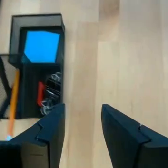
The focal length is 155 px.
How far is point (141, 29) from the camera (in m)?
0.341
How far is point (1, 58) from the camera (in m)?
0.242
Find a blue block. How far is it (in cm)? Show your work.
Pixel: (42, 45)
Edge pixels: (26, 44), (57, 49)
Span in pixels = √((57 - 26)² + (49 - 44)²) = 31 px
Actual span ≈ 7.1 cm
Depth = focal length × actual span / span in pixels = 155 × 7.1 / 31 = 35.5 cm
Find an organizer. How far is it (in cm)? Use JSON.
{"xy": [26, 78], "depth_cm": 27.6}
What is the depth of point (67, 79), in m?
0.331
